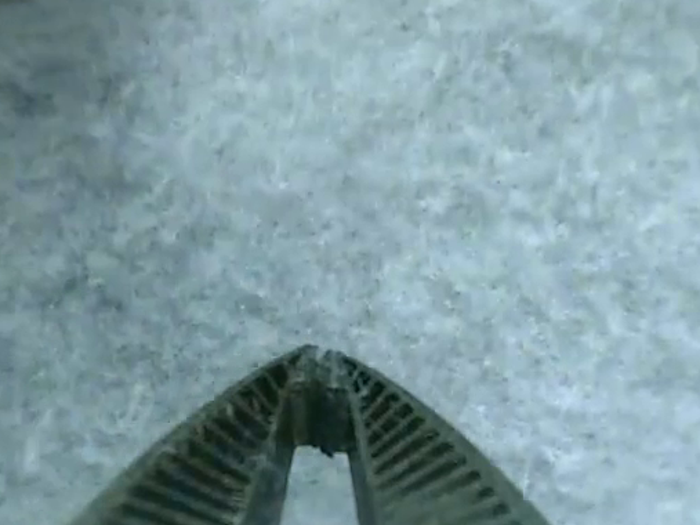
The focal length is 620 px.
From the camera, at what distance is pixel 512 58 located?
149 millimetres

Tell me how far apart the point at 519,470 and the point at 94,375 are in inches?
3.87

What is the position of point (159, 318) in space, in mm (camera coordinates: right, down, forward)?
(-45, 13, 148)

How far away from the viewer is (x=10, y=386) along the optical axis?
0.489ft

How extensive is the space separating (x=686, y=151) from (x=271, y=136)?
0.097m

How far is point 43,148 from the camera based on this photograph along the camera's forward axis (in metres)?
0.160

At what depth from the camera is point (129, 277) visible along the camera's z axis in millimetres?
151

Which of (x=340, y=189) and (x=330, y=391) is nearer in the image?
(x=330, y=391)

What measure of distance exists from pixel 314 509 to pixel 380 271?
5.4 centimetres

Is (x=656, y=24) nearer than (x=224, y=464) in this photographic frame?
No

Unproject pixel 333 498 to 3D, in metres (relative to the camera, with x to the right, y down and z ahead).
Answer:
(-0.004, 0.051, 0.137)

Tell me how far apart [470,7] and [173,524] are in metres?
0.131

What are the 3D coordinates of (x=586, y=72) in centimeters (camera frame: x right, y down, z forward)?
(5.6, -4.5, 14.6)

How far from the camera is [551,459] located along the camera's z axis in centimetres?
13.3

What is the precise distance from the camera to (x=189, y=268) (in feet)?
0.489

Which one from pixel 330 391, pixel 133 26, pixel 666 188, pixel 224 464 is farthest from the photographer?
pixel 133 26

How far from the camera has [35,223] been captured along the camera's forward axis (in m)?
0.156

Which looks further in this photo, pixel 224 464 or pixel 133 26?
pixel 133 26

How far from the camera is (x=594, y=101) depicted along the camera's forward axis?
0.145 metres

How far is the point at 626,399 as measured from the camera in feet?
0.440

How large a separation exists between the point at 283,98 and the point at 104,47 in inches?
2.02

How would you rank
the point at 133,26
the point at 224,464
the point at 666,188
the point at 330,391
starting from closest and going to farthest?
the point at 224,464 < the point at 330,391 < the point at 666,188 < the point at 133,26

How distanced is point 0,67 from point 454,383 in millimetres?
143
